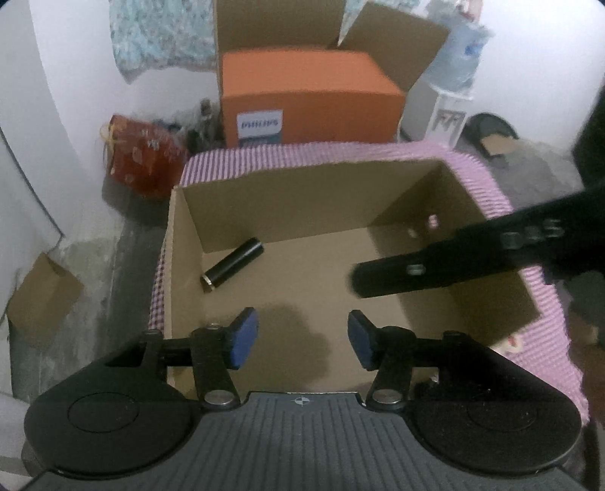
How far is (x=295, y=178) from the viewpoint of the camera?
0.282 metres

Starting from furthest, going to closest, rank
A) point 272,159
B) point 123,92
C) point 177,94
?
point 177,94 > point 123,92 > point 272,159

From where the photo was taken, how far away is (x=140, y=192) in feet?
2.780

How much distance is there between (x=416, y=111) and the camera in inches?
49.55

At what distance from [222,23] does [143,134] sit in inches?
18.09

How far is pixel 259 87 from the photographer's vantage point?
0.511 m

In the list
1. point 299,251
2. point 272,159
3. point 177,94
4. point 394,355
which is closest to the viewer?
point 394,355

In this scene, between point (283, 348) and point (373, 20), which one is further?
point (373, 20)

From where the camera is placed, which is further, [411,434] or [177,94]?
[177,94]

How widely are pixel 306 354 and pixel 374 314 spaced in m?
0.087

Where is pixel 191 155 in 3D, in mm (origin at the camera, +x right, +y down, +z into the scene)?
(-434, -359, 997)

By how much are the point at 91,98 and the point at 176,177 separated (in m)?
0.456

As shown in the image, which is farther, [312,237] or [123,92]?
[123,92]

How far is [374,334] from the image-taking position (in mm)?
103

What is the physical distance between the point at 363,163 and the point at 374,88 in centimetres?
39.4

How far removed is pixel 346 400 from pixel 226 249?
0.296m

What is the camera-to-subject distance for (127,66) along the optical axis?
0.847 m

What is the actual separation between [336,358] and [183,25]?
127.0cm

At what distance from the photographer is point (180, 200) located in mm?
254

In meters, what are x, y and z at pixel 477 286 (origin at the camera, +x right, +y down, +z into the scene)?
(0.191, 0.042, 0.270)

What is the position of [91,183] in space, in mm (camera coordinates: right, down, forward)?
(-697, -213, 724)

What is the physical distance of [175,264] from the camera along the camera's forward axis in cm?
21.0

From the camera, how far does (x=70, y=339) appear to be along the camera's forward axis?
65.1 cm
